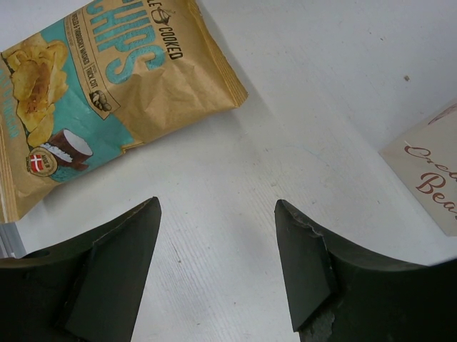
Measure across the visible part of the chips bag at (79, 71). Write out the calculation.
Actual size ≈ 14.3 cm
Endpoints: (54, 23), (121, 153)
Size in the image = sqrt((121 - 54)^2 + (153 - 23)^2) = 146 px
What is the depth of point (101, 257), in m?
0.083
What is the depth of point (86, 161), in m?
0.277
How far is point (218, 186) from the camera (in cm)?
31.4
